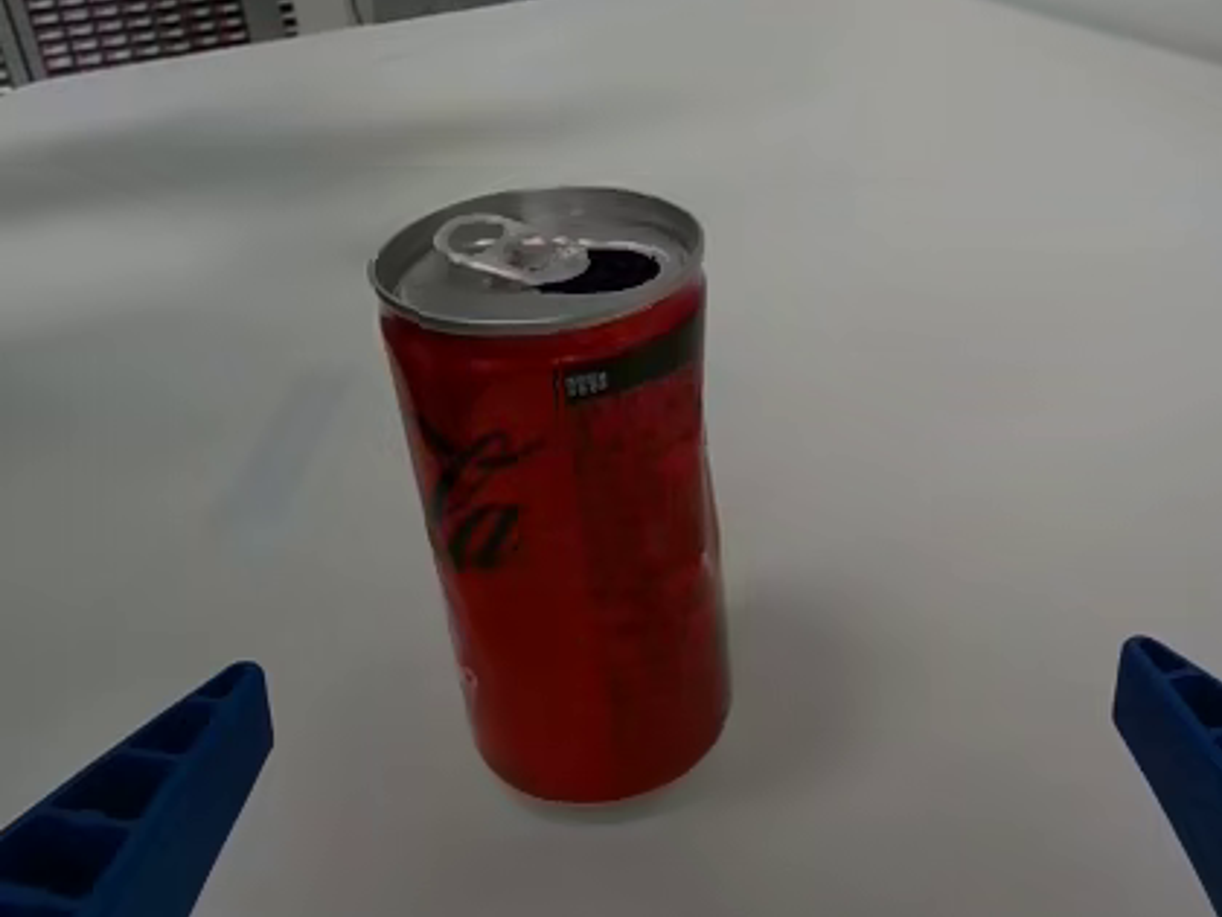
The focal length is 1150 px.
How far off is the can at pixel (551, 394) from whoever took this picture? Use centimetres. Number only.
16.3

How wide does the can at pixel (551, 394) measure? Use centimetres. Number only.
4.8

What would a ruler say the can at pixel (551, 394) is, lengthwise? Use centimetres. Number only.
11.0

